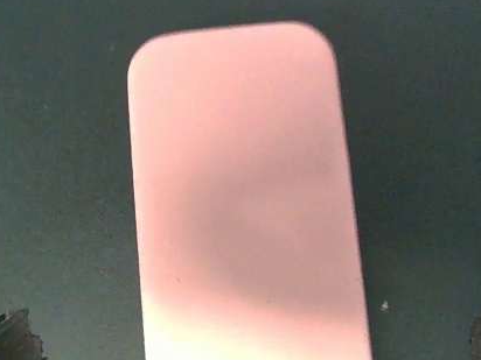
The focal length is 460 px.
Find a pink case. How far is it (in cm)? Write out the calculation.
Location: (256, 337)
Opposite edges: (139, 252), (356, 235)
Size in the image = √((356 - 139)² + (252 - 235)²) = 218 px
Actual size ≈ 6.8 cm
Distance from the camera = focal length · actual size / size in the image = 460 · 6.8 / 218 = 14.3 cm
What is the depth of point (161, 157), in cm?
14.6
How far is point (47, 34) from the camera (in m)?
0.184
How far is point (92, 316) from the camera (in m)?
0.169
